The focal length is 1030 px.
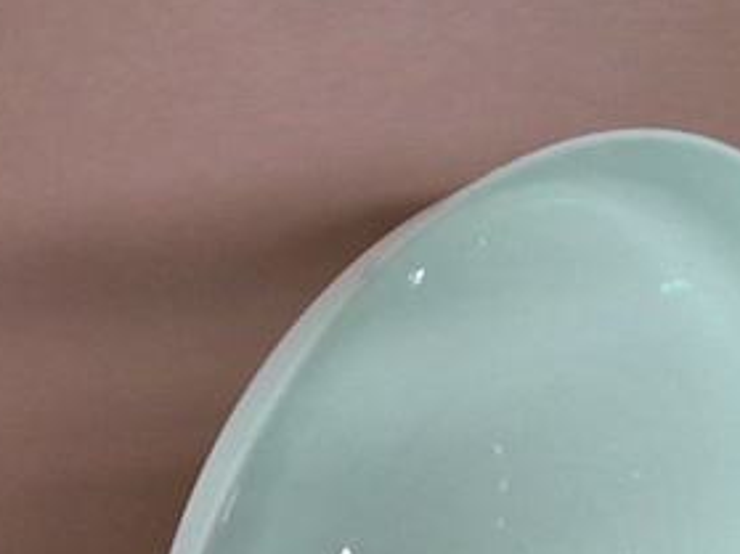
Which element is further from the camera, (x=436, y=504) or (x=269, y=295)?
(x=269, y=295)

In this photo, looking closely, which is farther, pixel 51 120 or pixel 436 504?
pixel 51 120

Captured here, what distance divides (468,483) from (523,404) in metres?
0.014

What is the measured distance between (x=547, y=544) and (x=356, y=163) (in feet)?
0.492

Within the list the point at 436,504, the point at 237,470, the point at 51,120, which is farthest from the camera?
the point at 51,120

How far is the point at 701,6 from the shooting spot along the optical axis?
29.1cm

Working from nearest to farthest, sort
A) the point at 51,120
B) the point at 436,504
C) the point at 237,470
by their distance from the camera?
the point at 237,470, the point at 436,504, the point at 51,120

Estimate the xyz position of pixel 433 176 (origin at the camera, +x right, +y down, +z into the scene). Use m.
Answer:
(0.017, -0.028, 0.293)

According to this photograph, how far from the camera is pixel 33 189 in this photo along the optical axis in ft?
0.943

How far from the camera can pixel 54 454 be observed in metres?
0.299

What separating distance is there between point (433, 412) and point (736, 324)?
0.184 feet

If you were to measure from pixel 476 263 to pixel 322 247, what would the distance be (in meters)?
0.151

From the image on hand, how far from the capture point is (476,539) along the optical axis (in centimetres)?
15.8

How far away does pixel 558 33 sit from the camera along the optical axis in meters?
0.289

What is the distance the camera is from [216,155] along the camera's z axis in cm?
28.9

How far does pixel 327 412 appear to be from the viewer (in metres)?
0.141

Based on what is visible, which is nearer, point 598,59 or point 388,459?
point 388,459

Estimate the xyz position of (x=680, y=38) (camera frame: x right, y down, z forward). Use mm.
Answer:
(81, -63, 292)

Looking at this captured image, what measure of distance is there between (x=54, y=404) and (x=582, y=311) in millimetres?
190

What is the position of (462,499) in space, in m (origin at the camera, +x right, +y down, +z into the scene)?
(0.013, 0.033, 0.155)

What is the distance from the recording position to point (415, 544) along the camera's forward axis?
0.153 metres

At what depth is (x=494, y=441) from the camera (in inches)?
6.12

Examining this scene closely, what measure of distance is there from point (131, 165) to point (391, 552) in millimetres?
170
